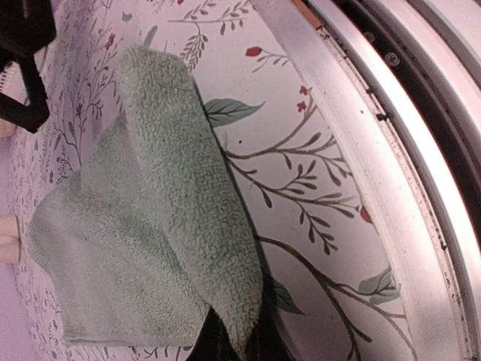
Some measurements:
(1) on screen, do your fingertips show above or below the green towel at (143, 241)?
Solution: below
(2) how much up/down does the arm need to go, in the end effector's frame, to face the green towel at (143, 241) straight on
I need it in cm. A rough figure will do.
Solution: 1 up
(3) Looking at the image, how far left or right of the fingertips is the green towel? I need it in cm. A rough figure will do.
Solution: 5 to the left
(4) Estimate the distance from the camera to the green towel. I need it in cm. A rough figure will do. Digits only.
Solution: 12
